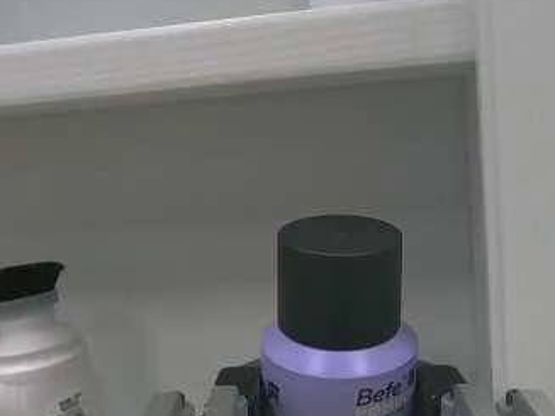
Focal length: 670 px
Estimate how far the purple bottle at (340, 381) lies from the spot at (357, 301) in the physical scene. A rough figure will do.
21 mm
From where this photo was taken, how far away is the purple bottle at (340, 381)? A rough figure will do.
169 mm
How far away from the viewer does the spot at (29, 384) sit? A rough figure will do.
241 mm
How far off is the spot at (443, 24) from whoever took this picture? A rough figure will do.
172 mm
